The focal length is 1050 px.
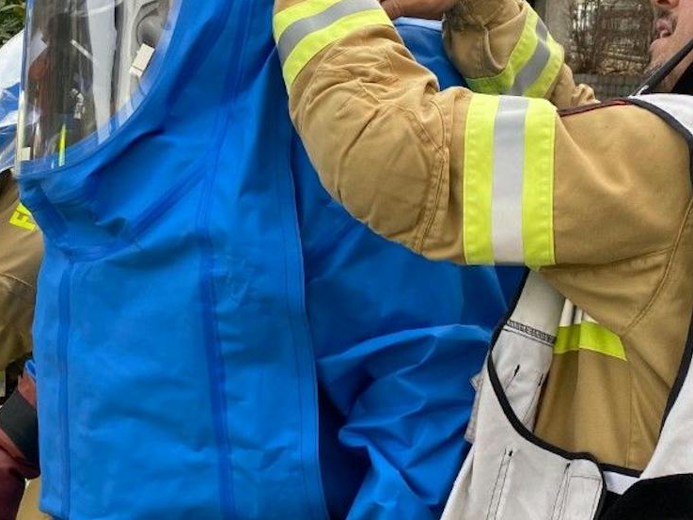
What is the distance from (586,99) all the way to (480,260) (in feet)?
2.60

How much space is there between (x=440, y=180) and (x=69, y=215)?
59cm

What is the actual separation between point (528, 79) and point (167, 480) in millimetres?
887

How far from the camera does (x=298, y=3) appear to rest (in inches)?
52.2

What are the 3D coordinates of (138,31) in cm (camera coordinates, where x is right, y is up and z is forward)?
(-30, 33, 147)

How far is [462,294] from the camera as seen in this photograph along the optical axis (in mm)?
1550

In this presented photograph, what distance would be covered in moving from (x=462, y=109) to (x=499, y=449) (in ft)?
1.40

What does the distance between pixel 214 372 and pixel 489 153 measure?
473 mm

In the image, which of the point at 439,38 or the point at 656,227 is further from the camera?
the point at 439,38

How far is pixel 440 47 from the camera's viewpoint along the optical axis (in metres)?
1.74

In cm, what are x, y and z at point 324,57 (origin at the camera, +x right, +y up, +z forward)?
(-3, 25, 128)

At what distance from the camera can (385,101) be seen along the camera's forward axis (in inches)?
49.8

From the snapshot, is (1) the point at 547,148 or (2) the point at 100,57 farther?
(2) the point at 100,57

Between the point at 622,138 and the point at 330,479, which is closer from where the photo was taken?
the point at 622,138

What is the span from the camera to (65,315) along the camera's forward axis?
1543mm

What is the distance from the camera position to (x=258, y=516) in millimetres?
1453

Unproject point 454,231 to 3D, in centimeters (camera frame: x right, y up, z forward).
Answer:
(13, 4, 129)

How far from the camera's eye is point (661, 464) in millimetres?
1328

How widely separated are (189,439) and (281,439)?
0.13 metres

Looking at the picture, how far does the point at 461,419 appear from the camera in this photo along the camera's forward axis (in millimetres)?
1478

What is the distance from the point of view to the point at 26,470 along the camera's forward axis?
2174 mm
